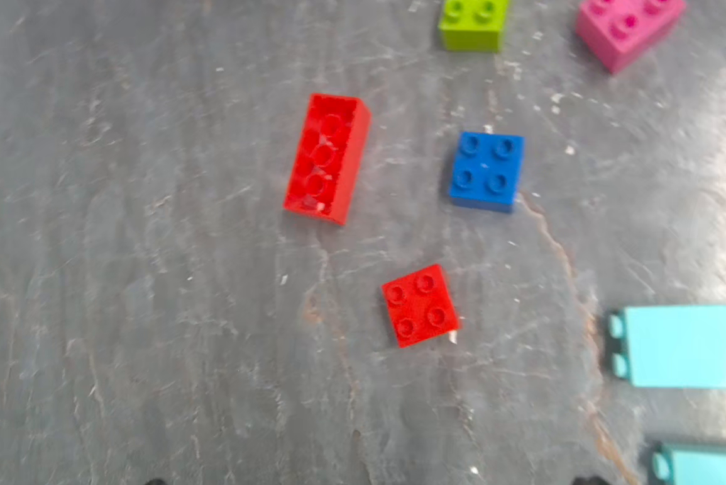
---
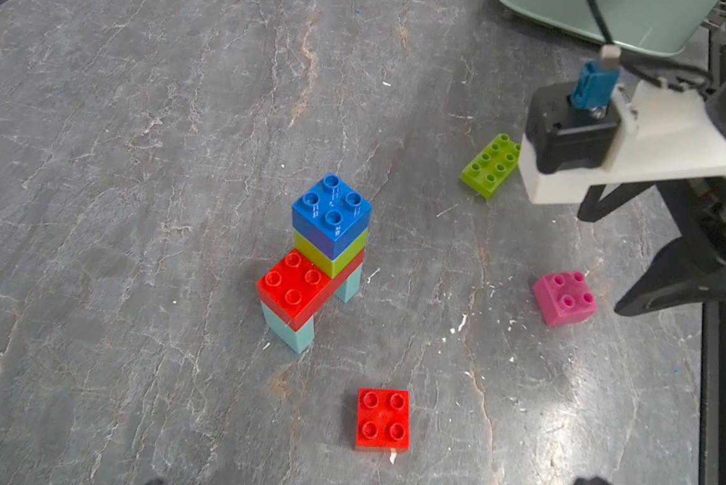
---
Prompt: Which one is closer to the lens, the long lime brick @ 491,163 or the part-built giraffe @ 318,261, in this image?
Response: The closer one is the part-built giraffe.

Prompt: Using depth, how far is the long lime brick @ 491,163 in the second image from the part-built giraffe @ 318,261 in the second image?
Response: Approximately 0.206 metres.

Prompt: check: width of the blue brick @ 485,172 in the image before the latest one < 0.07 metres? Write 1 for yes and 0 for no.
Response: 1

